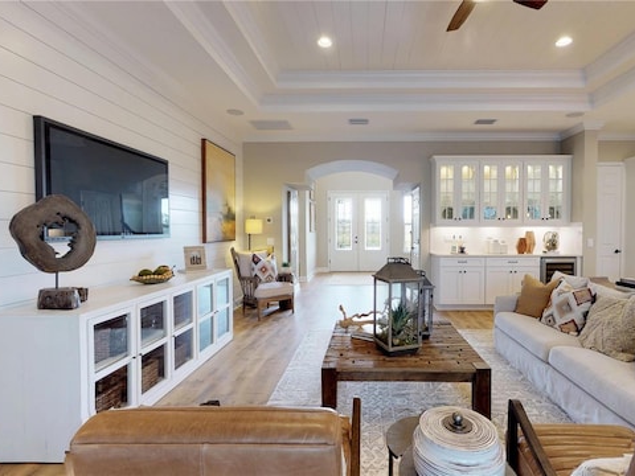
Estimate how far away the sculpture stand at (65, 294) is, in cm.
207.2
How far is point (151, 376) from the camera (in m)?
2.68
